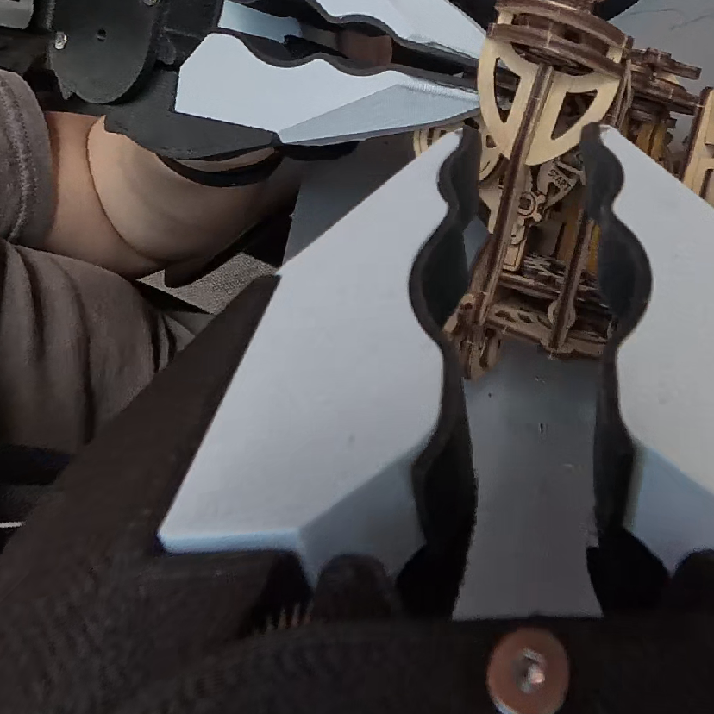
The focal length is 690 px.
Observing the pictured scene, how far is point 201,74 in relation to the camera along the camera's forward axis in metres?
0.208

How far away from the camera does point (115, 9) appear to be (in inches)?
8.59

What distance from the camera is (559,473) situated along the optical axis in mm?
223

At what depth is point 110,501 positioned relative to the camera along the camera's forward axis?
0.079 m

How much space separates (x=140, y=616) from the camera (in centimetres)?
7.1

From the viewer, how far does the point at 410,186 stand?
0.111 m

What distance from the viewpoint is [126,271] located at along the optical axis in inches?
18.30

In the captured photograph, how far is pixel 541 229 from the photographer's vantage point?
0.165 metres

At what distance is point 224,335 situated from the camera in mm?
94

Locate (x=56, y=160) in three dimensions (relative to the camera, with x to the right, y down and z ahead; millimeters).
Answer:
(-162, -115, 429)
